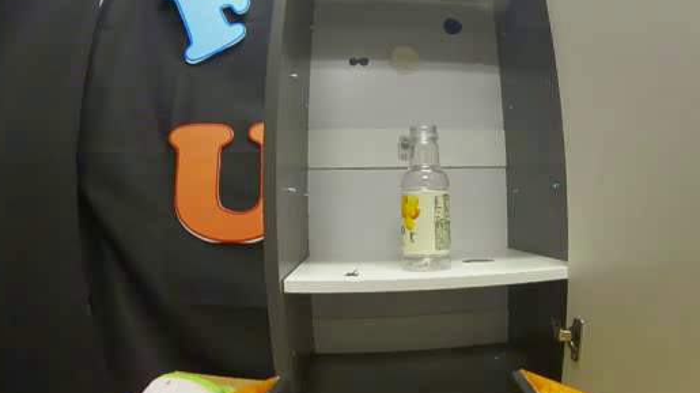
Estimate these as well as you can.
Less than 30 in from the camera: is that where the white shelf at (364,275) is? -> Yes.
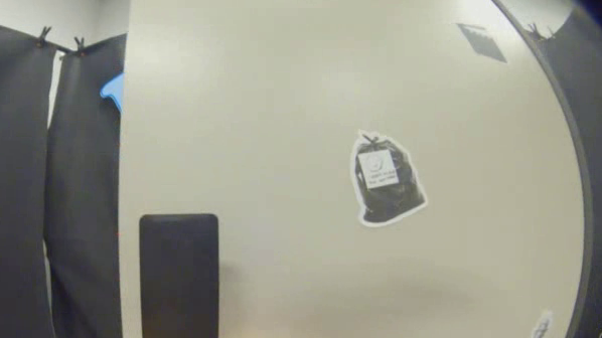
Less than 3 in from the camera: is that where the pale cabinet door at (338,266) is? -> No.
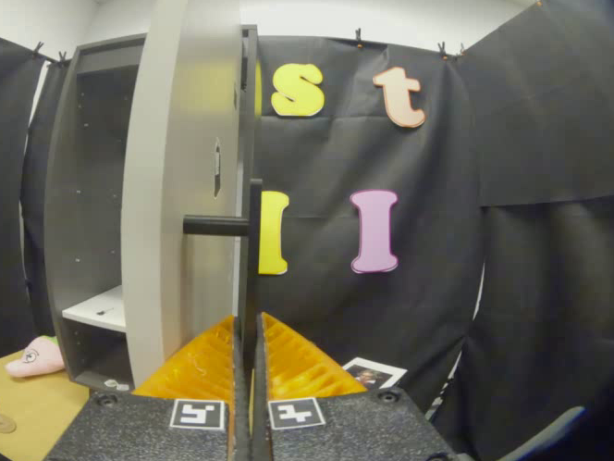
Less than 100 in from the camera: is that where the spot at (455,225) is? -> Yes.
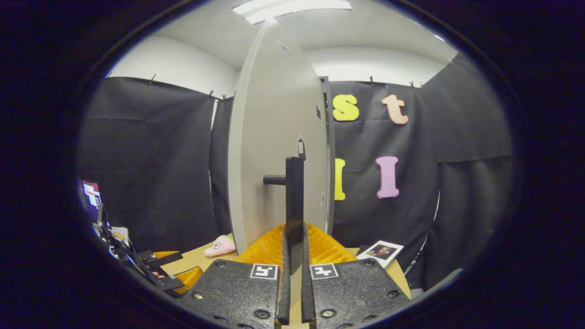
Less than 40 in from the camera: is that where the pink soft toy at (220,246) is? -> Yes.
